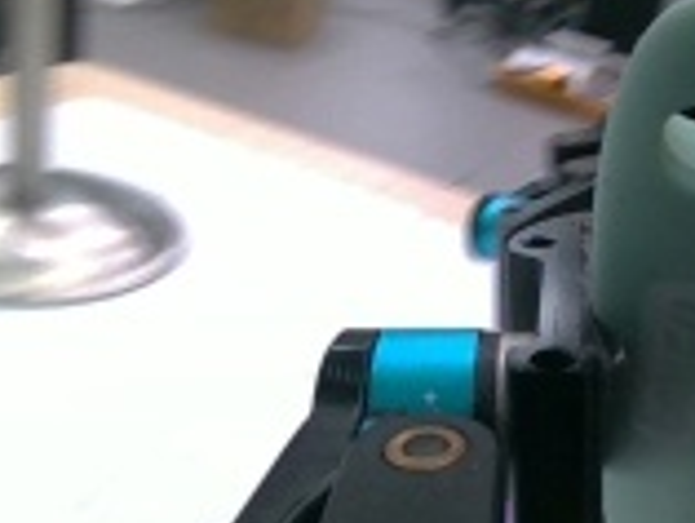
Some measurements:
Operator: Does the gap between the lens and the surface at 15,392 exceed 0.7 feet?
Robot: Yes
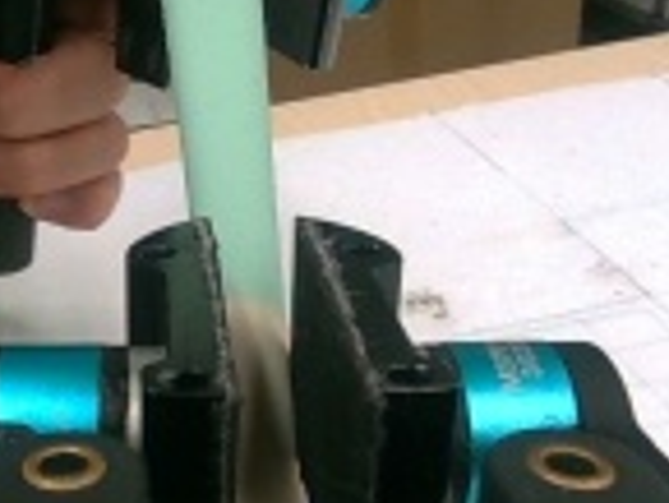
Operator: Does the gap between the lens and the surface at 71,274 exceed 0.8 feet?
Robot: Yes
